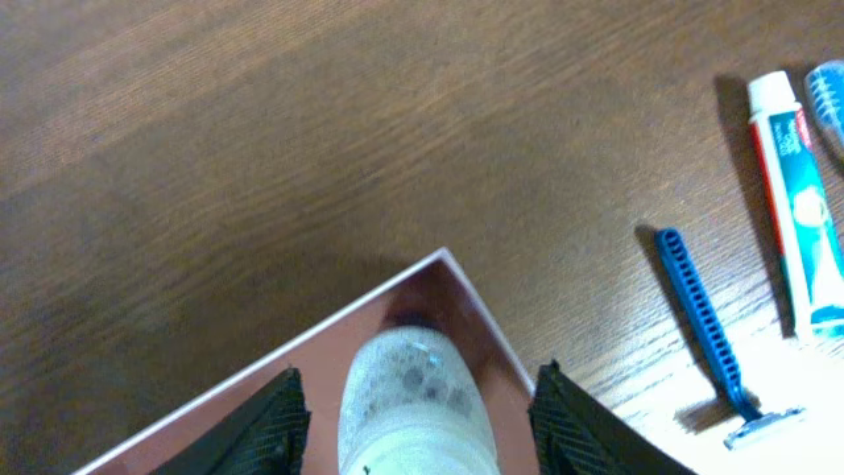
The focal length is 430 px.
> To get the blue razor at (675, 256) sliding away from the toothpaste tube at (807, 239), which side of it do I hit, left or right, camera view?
right
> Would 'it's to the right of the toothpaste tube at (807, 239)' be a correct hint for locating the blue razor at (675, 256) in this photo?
no
